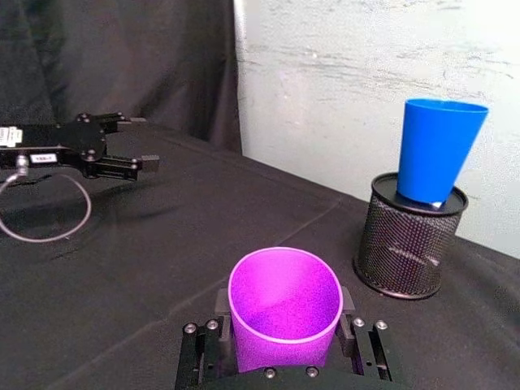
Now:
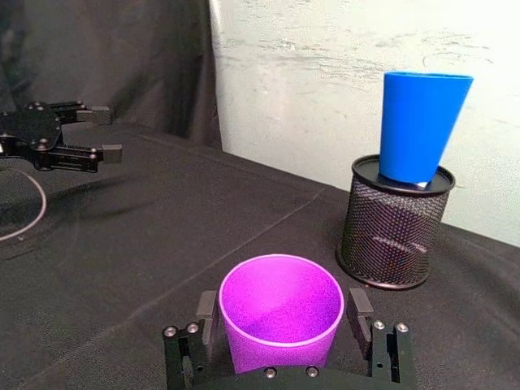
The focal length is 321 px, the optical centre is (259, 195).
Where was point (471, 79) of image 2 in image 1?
[487, 111]
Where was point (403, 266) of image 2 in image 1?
[416, 277]
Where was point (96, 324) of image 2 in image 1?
[139, 319]
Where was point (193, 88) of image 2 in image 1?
[216, 91]
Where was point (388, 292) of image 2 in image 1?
[401, 301]
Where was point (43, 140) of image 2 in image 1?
[91, 151]
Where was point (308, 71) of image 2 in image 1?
[329, 79]
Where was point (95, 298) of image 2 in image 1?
[136, 295]
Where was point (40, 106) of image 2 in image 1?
[86, 118]
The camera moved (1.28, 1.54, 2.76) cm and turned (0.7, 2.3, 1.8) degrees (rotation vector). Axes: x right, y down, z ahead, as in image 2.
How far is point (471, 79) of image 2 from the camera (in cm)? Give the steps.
Match in image 1: (487, 111)
Lens distortion: small
With the camera's turn undone = (487, 111) rotated by (-0.7, -2.3, -1.8) degrees = (465, 111)
Disparity in y = 111 − 79 = 32 px
Pixels from centre = 111 − 195 = -84 px
Depth = (focal length × move down − pixels from centre × move ahead) / disparity = (321 × 1.54 − (-84) × 2.76) / 32 = (494.34 − (-231.84)) / 32 = 726.18 / 32 = 22.7 cm
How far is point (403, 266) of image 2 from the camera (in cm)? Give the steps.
Match in image 1: (416, 277)
Lens distortion: small
With the camera's turn undone = (416, 277) rotated by (-0.7, -2.3, -1.8) degrees = (403, 275)
Disparity in y = 275 − 266 = 9 px, too small to triangulate
Depth by eye ≈ 27.2 cm
